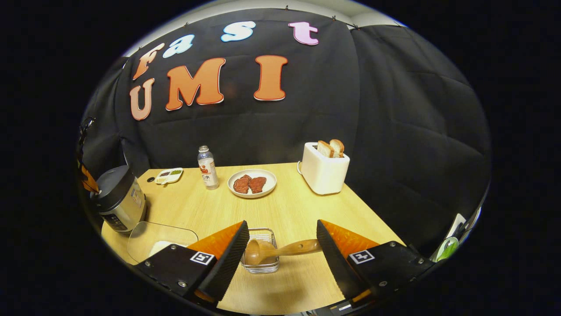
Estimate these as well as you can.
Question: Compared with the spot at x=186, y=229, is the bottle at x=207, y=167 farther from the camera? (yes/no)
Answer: Yes.

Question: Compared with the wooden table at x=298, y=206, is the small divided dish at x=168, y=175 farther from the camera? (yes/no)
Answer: Yes.

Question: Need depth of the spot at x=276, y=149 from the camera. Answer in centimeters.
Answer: About 79.4 cm.

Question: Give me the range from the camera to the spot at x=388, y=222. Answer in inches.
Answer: 23.5 in, roughly.

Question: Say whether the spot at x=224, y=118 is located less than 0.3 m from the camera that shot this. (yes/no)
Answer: No.

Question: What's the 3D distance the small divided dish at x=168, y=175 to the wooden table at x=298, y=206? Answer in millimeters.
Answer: The distance is about 721 mm.

